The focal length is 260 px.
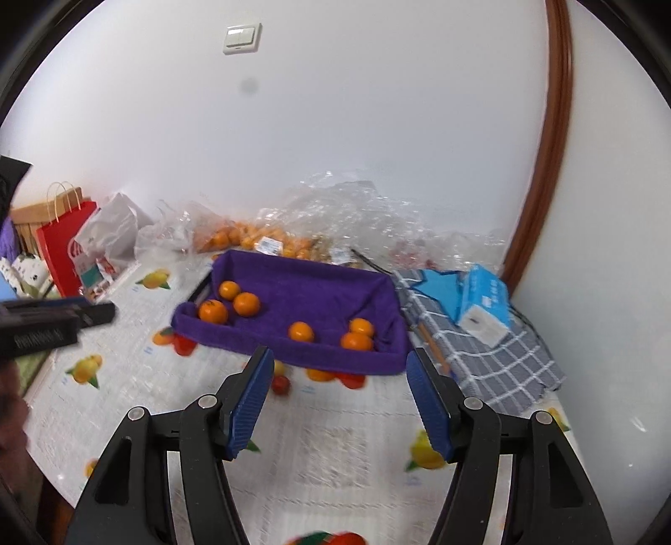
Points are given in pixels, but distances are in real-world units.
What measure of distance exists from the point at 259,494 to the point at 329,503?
70 millimetres

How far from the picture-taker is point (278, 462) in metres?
0.22

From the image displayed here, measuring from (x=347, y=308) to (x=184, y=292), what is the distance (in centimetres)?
29.9

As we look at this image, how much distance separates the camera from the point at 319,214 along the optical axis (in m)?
0.57

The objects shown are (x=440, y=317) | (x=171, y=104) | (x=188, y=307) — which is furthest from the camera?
(x=171, y=104)

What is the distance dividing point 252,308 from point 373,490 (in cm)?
30.0

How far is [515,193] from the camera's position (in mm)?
543

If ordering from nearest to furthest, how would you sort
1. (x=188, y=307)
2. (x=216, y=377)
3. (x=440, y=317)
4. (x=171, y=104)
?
(x=216, y=377), (x=188, y=307), (x=440, y=317), (x=171, y=104)

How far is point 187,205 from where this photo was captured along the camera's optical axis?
422 millimetres

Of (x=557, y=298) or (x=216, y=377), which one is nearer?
(x=216, y=377)

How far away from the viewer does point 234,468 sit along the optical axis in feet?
0.66

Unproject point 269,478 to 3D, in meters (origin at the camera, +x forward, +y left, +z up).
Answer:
(0.201, 0.072, -0.195)

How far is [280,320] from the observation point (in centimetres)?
39.3

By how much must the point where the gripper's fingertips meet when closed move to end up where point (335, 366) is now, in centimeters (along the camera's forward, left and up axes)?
(20.0, 0.7, -6.9)

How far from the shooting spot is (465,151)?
1.664ft

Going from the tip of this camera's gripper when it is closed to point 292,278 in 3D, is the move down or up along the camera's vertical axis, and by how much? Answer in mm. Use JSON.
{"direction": "up", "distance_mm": 51}

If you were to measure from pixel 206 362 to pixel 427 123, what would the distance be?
63.2cm

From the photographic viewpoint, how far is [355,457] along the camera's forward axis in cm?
23.7

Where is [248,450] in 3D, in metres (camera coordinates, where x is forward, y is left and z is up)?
(0.223, 0.098, -0.176)

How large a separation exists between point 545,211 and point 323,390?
0.68 meters

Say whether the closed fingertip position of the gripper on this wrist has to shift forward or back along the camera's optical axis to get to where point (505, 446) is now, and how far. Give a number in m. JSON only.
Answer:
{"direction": "back", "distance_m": 0.071}

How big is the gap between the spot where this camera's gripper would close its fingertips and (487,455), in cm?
8.9

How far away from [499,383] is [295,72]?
716 millimetres

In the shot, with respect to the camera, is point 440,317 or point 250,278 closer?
point 440,317

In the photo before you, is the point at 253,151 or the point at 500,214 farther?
the point at 500,214

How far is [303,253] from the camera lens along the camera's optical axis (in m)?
0.54

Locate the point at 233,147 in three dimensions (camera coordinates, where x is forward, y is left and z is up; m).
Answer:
(0.519, 0.257, 0.334)
